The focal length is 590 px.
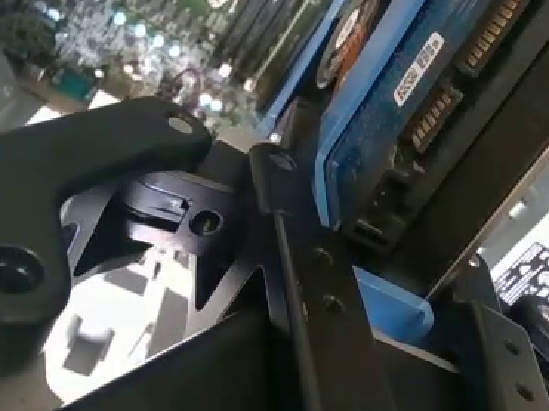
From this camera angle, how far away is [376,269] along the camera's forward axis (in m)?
0.117

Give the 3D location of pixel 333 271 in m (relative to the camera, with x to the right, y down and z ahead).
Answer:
(0.010, 0.011, 0.095)

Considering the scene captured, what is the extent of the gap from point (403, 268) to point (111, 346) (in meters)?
0.542

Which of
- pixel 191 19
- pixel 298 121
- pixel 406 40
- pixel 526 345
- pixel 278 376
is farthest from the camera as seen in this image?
pixel 191 19

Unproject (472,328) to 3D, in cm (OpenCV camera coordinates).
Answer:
(3.5, 2.2, 10.2)

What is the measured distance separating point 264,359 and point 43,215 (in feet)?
0.119

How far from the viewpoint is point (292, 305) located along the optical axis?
85 millimetres

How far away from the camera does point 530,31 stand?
0.095 metres

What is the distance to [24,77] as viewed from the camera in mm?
422

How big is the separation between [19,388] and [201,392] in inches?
0.83

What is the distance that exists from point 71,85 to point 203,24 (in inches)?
4.29

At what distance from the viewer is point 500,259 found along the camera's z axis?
1.118 feet

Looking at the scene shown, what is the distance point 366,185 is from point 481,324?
0.034 metres

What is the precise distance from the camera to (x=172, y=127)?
0.113 metres

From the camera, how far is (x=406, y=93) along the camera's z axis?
0.115 m

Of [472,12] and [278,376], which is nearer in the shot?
[278,376]

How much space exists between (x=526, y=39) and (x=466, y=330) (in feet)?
0.171

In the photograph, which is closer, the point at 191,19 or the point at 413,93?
the point at 413,93

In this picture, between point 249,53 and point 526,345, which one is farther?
point 249,53

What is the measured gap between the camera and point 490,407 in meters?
0.085

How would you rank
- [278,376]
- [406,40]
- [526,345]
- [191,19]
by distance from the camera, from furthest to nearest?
[191,19] > [406,40] > [526,345] > [278,376]

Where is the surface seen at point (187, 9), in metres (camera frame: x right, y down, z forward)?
(-0.061, -0.138, 0.414)

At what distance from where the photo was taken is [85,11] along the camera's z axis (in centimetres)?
42.0
